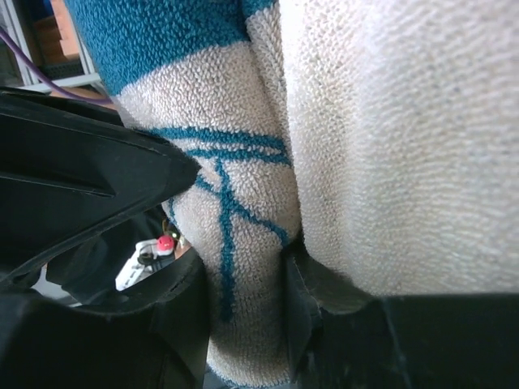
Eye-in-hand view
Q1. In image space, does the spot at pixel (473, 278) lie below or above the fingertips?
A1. Below

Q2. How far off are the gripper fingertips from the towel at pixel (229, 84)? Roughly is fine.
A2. Around 75 millimetres

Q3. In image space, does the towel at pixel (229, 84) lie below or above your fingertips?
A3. Above

